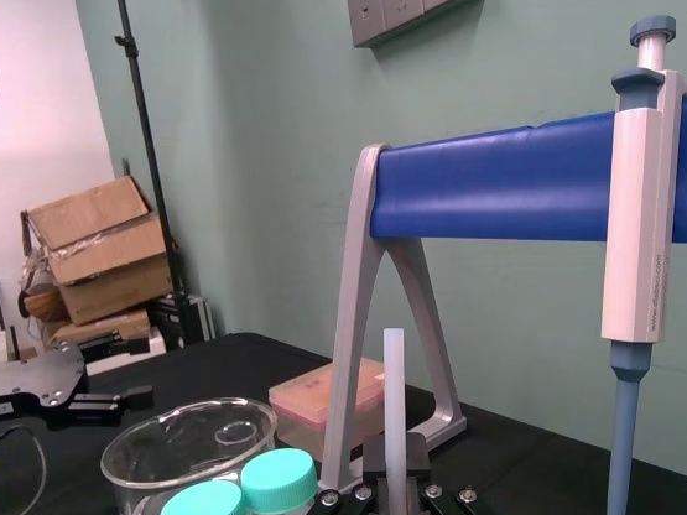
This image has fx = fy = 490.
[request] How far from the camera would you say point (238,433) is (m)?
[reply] 0.306 meters
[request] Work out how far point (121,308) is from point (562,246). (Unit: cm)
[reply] 163.9 centimeters
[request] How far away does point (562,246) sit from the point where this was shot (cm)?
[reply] 67.3 centimeters
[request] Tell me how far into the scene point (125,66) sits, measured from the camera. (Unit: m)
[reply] 2.074 meters
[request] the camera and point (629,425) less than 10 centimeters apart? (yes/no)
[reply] no
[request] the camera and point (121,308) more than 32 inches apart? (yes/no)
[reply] yes
